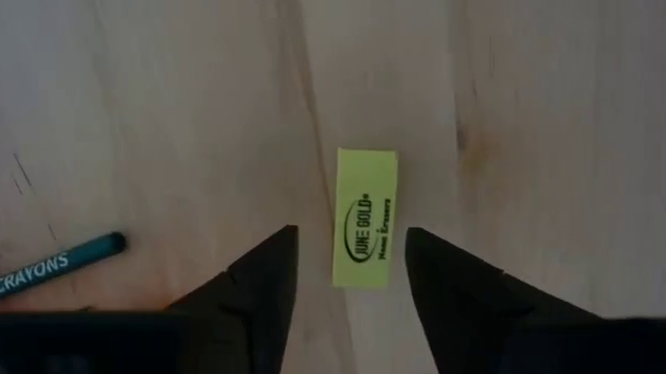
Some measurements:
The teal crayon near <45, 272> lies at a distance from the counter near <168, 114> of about eight centimetres.
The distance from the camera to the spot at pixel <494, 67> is twelve centimetres.
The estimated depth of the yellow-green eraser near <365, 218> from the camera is thirteen centimetres.
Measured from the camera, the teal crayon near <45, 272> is thirteen centimetres away.
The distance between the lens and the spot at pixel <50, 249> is thirteen centimetres.
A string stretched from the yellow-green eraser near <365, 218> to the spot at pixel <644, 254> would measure eleven centimetres.
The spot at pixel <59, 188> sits thirteen centimetres from the camera.
